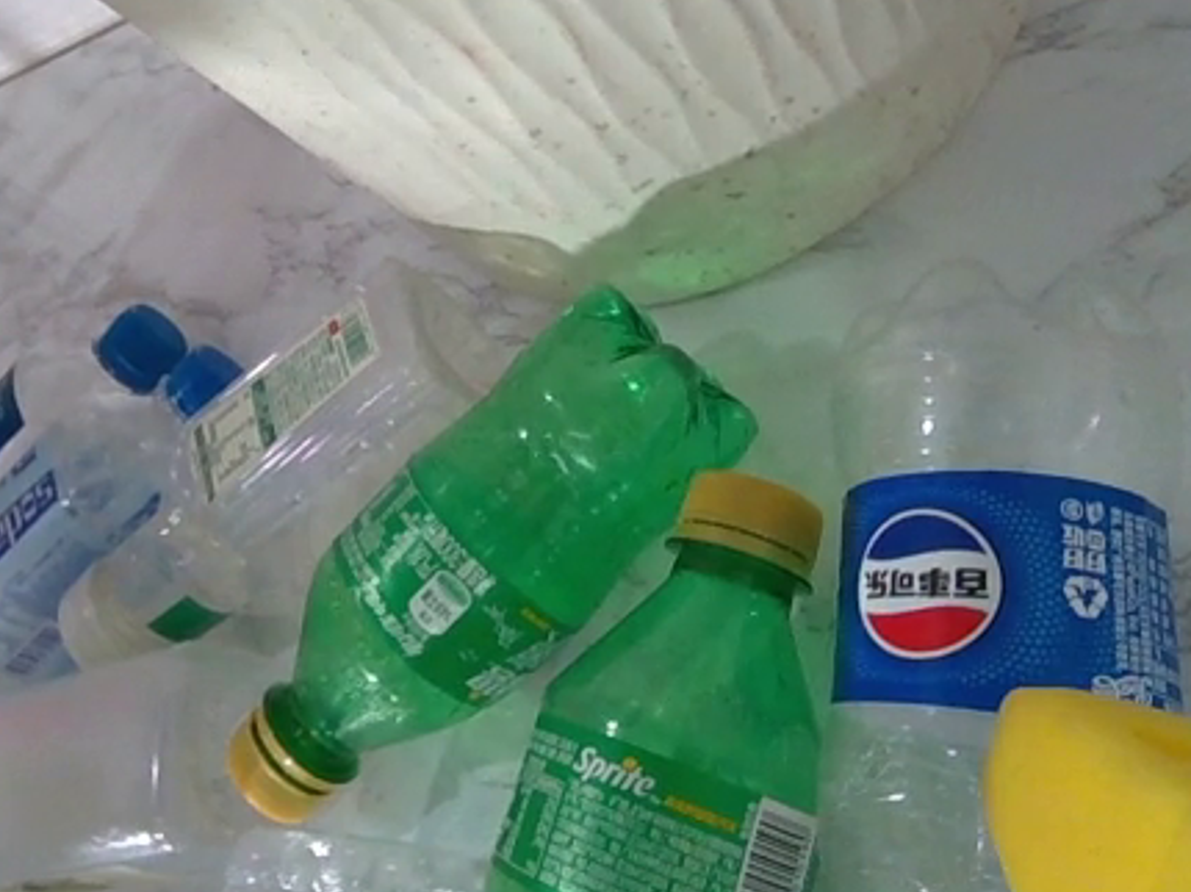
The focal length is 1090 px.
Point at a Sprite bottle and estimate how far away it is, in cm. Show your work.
Pixel: (657, 837)
Edge pixels: (540, 713), (816, 762)
Apparent size = √((816 − 540)² + (762 − 713)²) = 280 px
Physical size ≈ 5.3 cm
Distance from the camera = focal length × physical size / apparent size = 1090 × 5.3 / 280 = 20.6 cm
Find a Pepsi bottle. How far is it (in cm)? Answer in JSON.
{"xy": [1009, 430], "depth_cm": 19.3}
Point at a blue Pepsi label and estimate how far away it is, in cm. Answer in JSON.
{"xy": [990, 583], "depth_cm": 18.4}
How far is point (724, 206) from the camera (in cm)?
28.2
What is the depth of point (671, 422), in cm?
24.7
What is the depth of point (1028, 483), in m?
0.187
